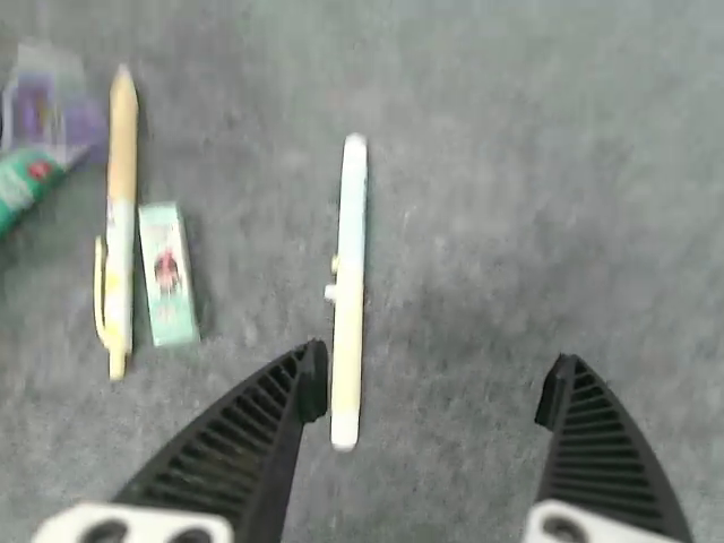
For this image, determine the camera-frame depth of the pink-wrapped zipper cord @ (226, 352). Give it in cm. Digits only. Not visible.
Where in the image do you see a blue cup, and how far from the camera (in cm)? Can't see any blue cup.
